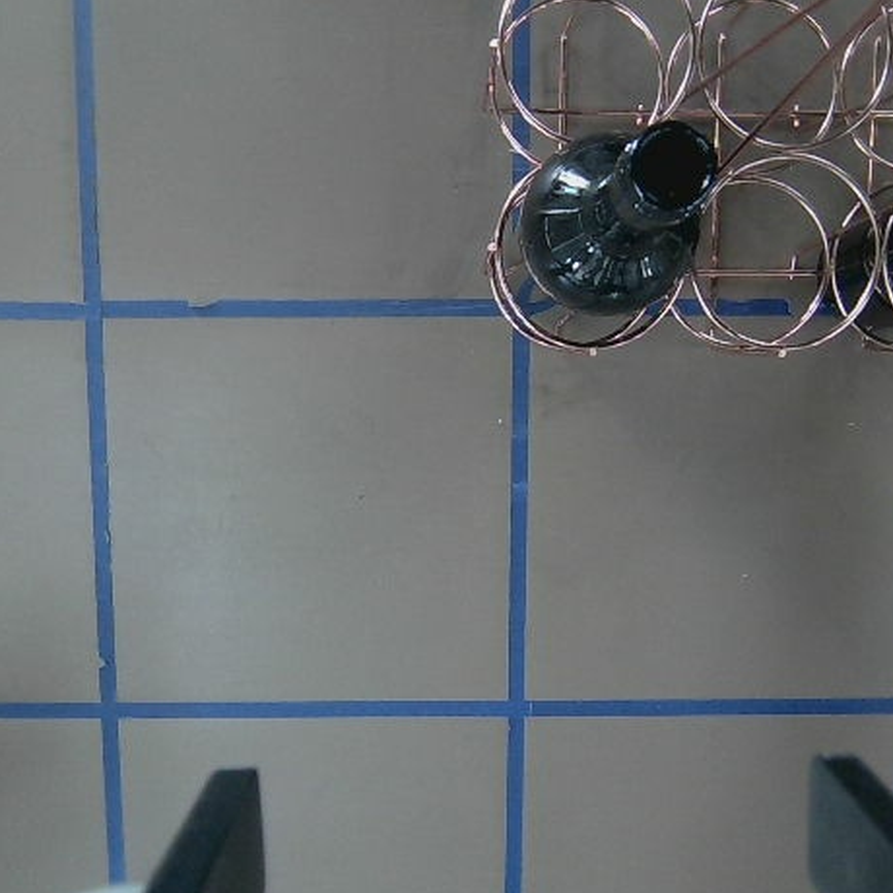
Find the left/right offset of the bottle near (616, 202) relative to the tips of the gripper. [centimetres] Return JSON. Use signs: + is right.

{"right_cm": 3.7}

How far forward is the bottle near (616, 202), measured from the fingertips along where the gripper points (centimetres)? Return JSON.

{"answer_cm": 13.9}

